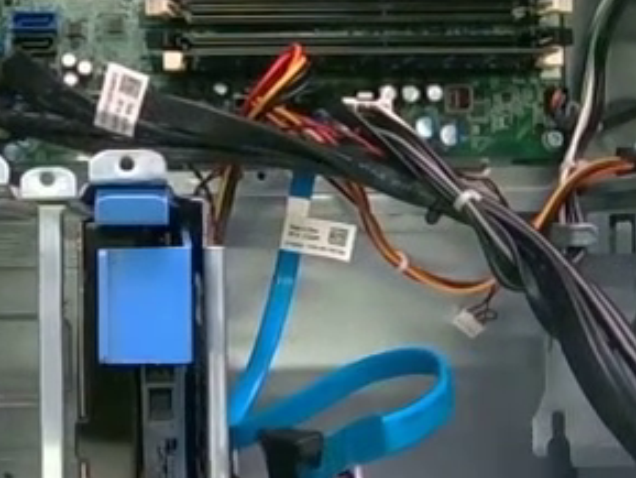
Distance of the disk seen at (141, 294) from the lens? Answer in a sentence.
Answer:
The camera is 0.193 m from the disk seen at (141, 294).
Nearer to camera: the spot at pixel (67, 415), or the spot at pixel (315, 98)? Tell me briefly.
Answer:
Looks like the spot at pixel (67, 415).
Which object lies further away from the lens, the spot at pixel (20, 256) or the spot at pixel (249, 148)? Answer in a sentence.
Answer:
That would be the spot at pixel (20, 256).
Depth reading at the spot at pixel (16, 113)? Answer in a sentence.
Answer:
It's 0.270 m away.
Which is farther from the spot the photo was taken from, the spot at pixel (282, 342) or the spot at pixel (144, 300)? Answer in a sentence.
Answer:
The spot at pixel (282, 342) is the farther one.
